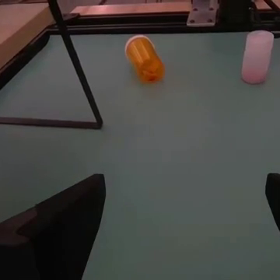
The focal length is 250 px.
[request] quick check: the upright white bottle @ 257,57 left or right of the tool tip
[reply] Right
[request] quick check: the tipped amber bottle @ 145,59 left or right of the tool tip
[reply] Left
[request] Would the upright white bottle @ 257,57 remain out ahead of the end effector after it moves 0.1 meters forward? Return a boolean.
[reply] True
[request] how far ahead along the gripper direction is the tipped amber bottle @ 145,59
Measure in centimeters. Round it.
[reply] 27 centimeters
